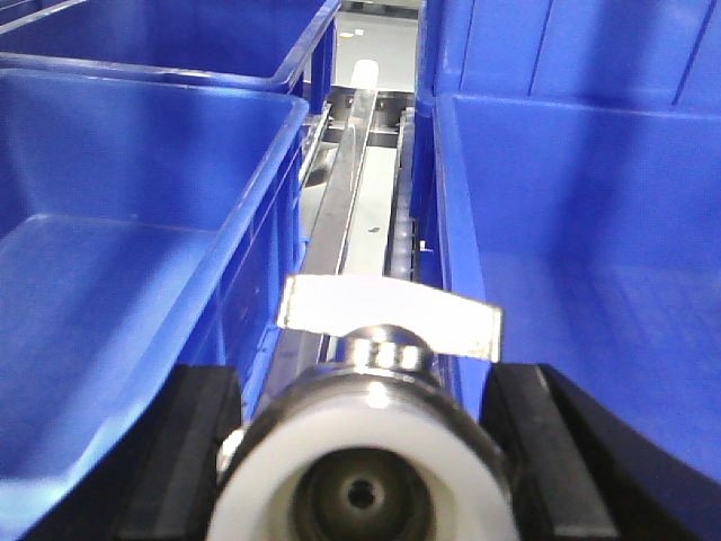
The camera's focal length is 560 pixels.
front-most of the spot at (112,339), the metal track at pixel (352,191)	The spot at (112,339)
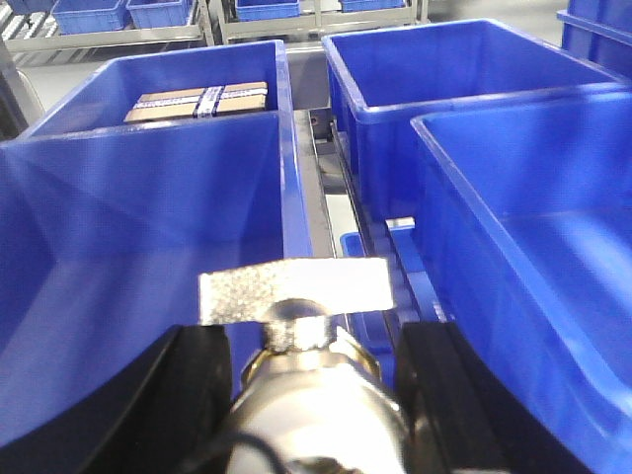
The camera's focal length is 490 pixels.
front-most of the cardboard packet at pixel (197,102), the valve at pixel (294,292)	The valve
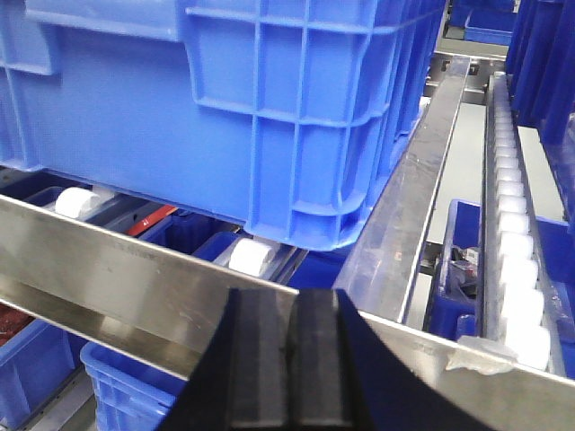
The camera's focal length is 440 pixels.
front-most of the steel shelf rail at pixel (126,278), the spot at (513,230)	The steel shelf rail at pixel (126,278)
